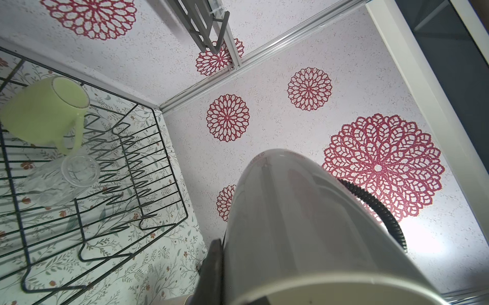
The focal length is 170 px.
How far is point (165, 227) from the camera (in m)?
0.536
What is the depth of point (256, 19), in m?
0.556
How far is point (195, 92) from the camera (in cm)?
79.7
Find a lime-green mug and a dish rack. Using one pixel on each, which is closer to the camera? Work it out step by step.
Lime-green mug: at (41, 113), depth ~ 25.0 cm
Dish rack: at (119, 213), depth ~ 41.4 cm
Comparison: 25.0 < 41.4
Closer: lime-green mug
